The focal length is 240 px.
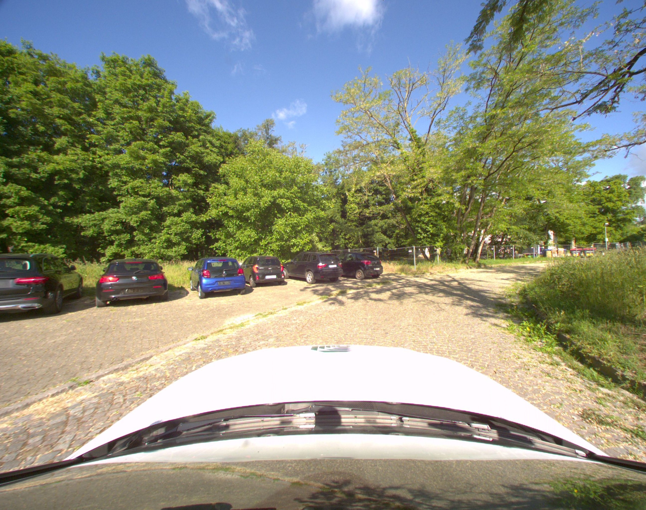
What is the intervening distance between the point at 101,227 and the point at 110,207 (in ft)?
16.7

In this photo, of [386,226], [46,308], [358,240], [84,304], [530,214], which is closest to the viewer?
[46,308]

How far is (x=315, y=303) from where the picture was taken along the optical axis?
313 inches

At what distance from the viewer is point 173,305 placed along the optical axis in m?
7.65

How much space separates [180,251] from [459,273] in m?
21.0

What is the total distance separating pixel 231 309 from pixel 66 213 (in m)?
21.8

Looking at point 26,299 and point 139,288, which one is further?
point 139,288

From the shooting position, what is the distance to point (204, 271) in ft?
27.7

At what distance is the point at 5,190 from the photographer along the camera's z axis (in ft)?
45.6

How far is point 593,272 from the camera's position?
5.14 meters

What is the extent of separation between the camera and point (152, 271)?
24.9 ft

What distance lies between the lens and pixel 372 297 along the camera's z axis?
8.52 meters

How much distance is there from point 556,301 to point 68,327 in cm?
1117

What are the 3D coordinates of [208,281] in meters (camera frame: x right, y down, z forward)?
(-4.17, 0.98, 8.49)

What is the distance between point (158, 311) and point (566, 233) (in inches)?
2133

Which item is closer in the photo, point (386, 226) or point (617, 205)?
point (386, 226)

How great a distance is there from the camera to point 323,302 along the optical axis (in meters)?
7.94

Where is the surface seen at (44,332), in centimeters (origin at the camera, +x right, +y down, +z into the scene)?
(-590, 163, 505)

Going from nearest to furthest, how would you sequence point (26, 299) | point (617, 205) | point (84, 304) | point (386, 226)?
point (26, 299)
point (84, 304)
point (386, 226)
point (617, 205)

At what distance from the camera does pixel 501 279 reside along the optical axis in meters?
13.2

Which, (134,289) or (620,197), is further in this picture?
(620,197)

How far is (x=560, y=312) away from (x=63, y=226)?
2934 cm

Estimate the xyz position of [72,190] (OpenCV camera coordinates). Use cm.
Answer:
(-2001, -486, 1896)
